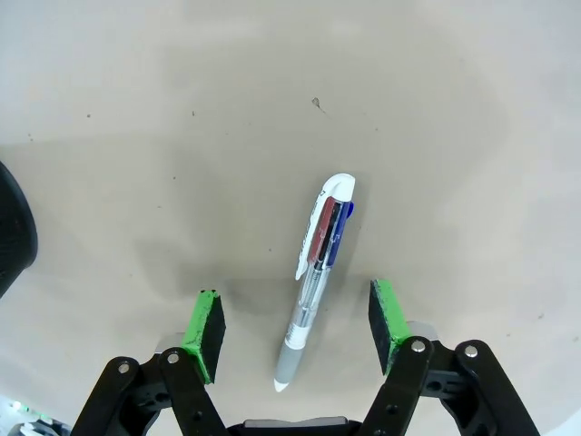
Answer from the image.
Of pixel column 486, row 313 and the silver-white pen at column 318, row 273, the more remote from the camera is pixel column 486, row 313.
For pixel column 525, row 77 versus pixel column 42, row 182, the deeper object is pixel column 42, row 182.
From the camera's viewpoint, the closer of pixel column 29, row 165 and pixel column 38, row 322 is pixel column 29, row 165.
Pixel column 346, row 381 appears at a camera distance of 19.1 centimetres.
